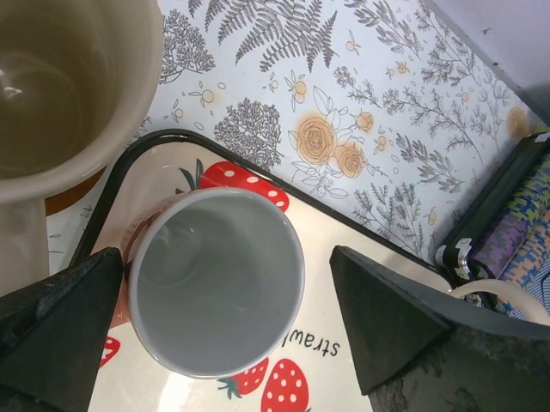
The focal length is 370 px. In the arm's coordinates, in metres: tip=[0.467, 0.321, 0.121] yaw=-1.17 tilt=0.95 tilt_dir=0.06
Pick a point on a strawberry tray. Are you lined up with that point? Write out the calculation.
Strawberry tray: at (174, 162)
Going straight down, the gripper lands at: (161, 237)
Gap right in the image ≈ 0.010 m
Gap up in the image ≈ 0.049 m
Image right, in the arm's axes = (cos(yaw), sin(yaw)) = (cos(-1.17), sin(-1.17)) = (0.390, -0.921)
Image up, in the arm's axes = (-sin(yaw), cos(yaw)) = (0.921, 0.390)
Move = gap right · image right + gap up · image up = 0.010 · (0.390, -0.921) + 0.049 · (0.921, 0.390) = (0.049, 0.010) m
Target = tip + move = (0.467, 0.321) + (0.049, 0.010) = (0.516, 0.331) m
Length of the move = √(0.049² + 0.010²) = 0.050 m
Lined up (within 0.02 m)? 0.050 ≥ 0.02, so no
